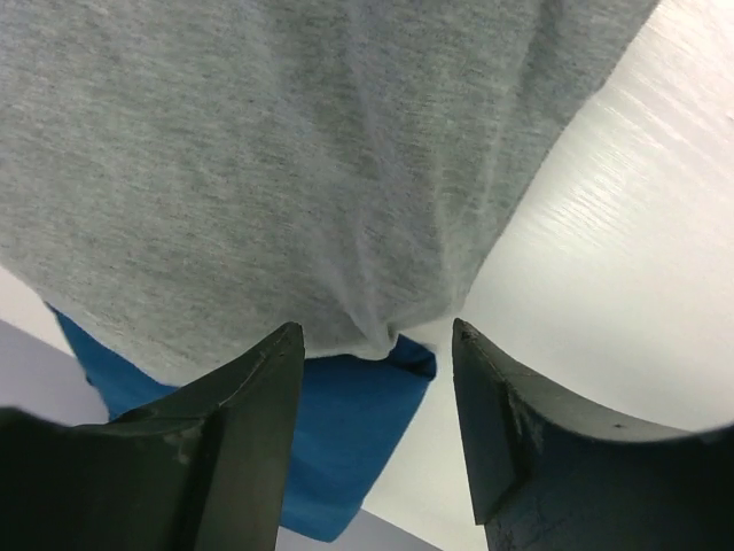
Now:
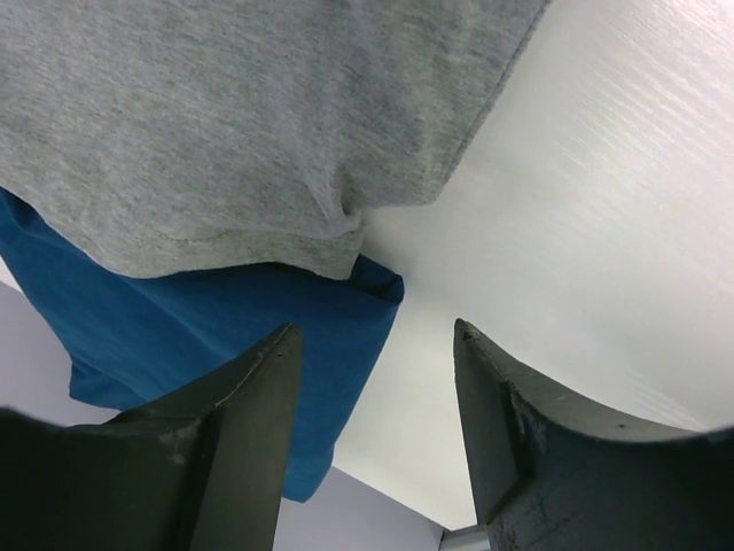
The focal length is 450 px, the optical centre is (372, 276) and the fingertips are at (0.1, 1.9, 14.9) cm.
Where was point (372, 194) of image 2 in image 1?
[404, 306]
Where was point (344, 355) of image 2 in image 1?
[382, 422]
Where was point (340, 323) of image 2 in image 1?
[378, 395]
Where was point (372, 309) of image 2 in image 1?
[406, 383]
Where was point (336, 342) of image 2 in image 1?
[374, 410]
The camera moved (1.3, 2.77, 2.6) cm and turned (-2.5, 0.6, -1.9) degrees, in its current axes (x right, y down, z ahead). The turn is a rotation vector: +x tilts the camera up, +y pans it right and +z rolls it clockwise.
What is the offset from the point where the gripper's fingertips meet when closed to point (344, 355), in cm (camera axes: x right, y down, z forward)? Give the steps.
Match in image 1: (382, 422)
Lens distortion: small
With the camera's turn undone = (382, 422) rotated by (2.5, -0.6, 1.9) degrees = (373, 401)
Disparity in y = 401 − 355 = 46 px
Pixels from centre = 401 − 276 = 125 px
Depth = (focal length × move down − pixels from centre × move ahead) / disparity = (450 × 2.77 − 125 × 2.6) / 46 = (1246.5 − 325) / 46 = 921.5 / 46 = 20.0 cm
Right of the camera = (x − centre x) × depth / focal length = (344 − 372) × 20.0 / 450 = -1.2 cm
Down from the camera = (y − centre y) × depth / focal length = (355 − 276) × 20.0 / 450 = 3.5 cm
From the fingertips = (right, down, depth) − fingertips = (-1.2, 3.5, 20.0) − (0.1, 1.9, 14.9) = (-1.3, 1.6, 5.1) cm
Would closing now pinch that exact spot? no
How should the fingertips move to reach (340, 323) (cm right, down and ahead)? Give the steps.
Match in image 1: (378, 395)
Lens distortion: small
With the camera's turn undone = (378, 395) rotated by (2.5, -0.6, 1.9) degrees = (370, 374)
Disparity in y = 374 − 323 = 51 px
Pixels from centre = 374 − 276 = 98 px
Depth = (focal length × move down − pixels from centre × move ahead) / disparity = (450 × 2.77 − 98 × 2.6) / 51 = (1246.5 − 254.8) / 51 = 991.7 / 51 = 19.4 cm
Right of the camera = (x − centre x) × depth / focal length = (340 − 372) × 19.4 / 450 = -1.4 cm
Down from the camera = (y − centre y) × depth / focal length = (323 − 276) × 19.4 / 450 = 2.0 cm
From the fingertips = (right, down, depth) − fingertips = (-1.4, 2.0, 19.4) − (0.1, 1.9, 14.9) = (-1.5, 0.1, 4.5) cm
Would closing now pinch that exact spot? no
